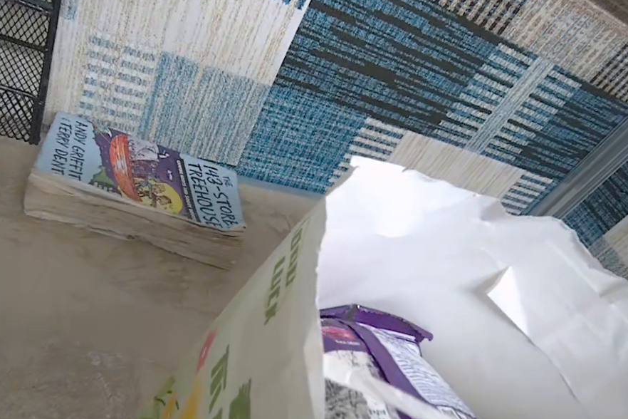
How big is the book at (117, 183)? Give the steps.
Actual size ≈ 19.5 cm
Edges: (36, 161), (243, 217)
Apparent size = sqrt((243 - 36)^2 + (217 - 161)^2) = 214 px
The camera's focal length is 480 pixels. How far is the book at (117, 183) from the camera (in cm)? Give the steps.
Distance = focal length * actual size / apparent size = 480 * 19.5 / 214 = 43.7 cm
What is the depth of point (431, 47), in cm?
56.8
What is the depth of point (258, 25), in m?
0.501
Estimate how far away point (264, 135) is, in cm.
60.0
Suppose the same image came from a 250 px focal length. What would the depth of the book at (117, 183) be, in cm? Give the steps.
Distance = focal length * actual size / apparent size = 250 * 19.5 / 214 = 22.8 cm
